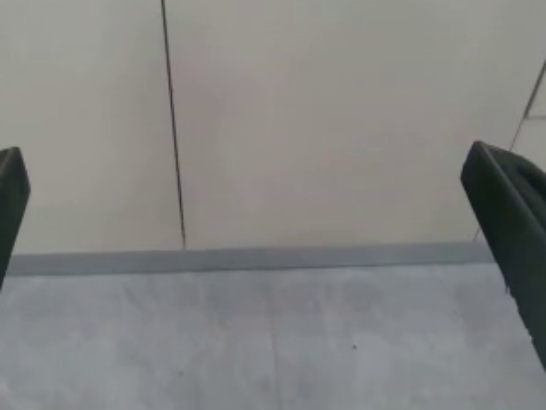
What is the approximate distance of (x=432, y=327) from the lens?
0.88 metres

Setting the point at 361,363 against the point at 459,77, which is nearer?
the point at 459,77

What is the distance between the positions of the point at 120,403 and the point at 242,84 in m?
0.44

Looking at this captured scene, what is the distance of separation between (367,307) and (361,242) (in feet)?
0.38

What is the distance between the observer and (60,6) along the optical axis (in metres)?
0.55

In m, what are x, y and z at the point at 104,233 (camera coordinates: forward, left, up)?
(0.781, 0.230, -0.038)

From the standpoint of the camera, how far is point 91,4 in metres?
0.56

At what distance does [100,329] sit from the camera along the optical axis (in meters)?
0.84

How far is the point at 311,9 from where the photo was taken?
589 mm

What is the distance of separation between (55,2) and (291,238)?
1.421 ft

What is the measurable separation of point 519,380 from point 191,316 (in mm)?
451

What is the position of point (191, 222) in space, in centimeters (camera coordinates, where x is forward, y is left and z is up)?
(78.1, 11.2, -2.3)

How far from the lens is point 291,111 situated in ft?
2.21

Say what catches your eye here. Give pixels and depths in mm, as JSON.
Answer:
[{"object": "pale grey tiled floor", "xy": [225, 374], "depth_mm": 806}]

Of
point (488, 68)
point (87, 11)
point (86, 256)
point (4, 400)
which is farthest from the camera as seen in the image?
point (86, 256)

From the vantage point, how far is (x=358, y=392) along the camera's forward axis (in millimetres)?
801

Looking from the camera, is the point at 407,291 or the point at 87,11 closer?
the point at 87,11

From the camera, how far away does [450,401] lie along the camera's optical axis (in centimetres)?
80.0
